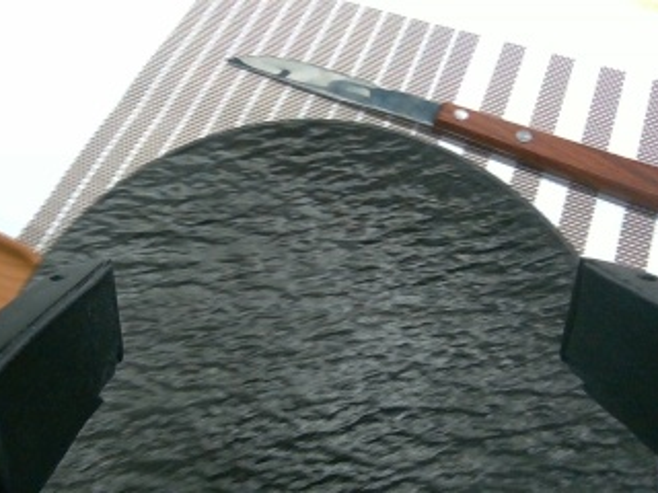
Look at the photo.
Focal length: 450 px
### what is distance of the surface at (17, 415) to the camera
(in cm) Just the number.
5.7

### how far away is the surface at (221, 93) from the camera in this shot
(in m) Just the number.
0.215

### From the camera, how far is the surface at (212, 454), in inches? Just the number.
5.6

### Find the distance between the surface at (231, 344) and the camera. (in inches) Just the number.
6.1

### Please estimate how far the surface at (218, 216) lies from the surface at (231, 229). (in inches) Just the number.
0.3

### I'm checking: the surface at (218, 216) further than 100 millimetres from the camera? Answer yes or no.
yes

